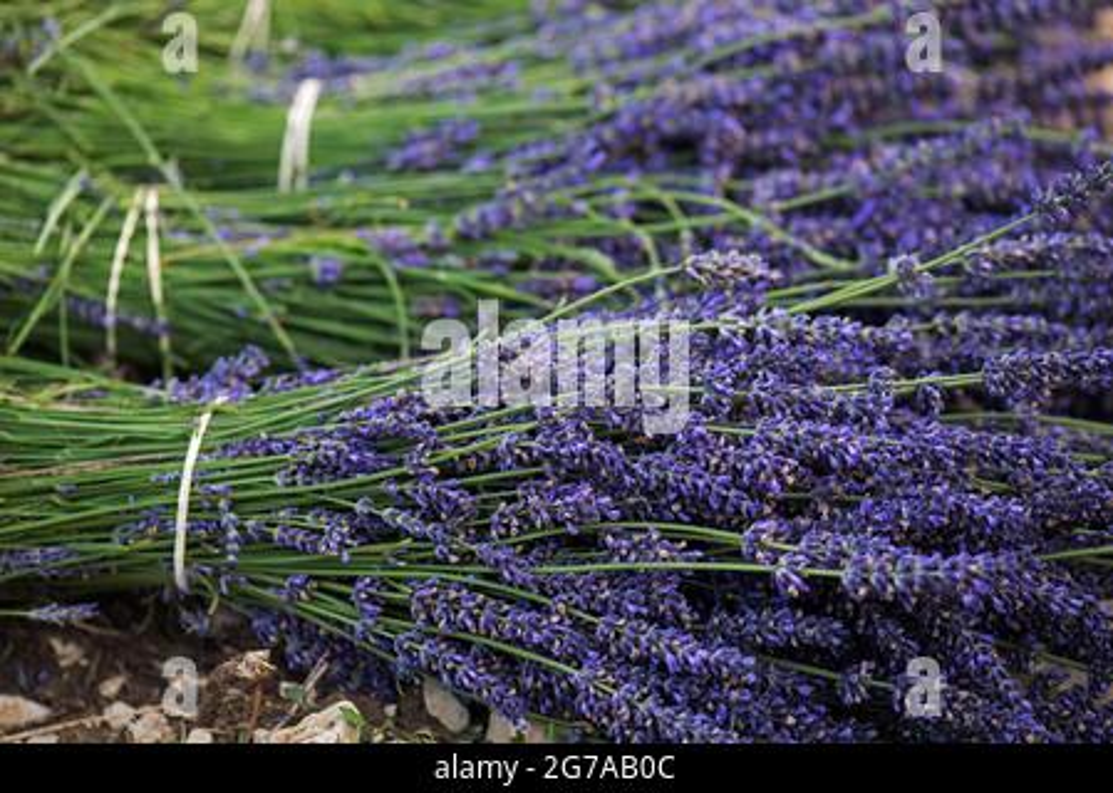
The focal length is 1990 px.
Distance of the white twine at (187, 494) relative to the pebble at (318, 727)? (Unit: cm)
13.5 cm.
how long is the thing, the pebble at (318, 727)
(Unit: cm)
4.8 cm.
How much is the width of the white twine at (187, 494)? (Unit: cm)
0.6 cm.
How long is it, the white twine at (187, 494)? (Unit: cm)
9.8 cm.
